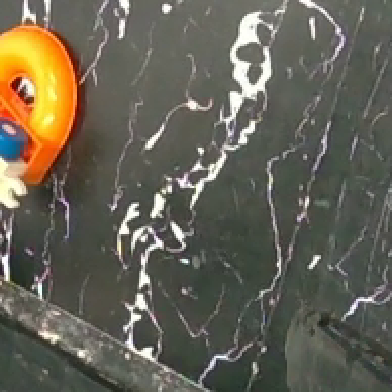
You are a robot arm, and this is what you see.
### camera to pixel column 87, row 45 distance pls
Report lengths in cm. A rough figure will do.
48cm

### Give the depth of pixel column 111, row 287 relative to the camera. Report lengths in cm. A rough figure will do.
48cm

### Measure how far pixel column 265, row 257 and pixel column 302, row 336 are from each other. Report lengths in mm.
280mm

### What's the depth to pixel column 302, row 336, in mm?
140mm

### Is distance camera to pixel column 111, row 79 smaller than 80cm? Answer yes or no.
yes

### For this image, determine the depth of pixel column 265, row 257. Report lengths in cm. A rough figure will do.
42cm

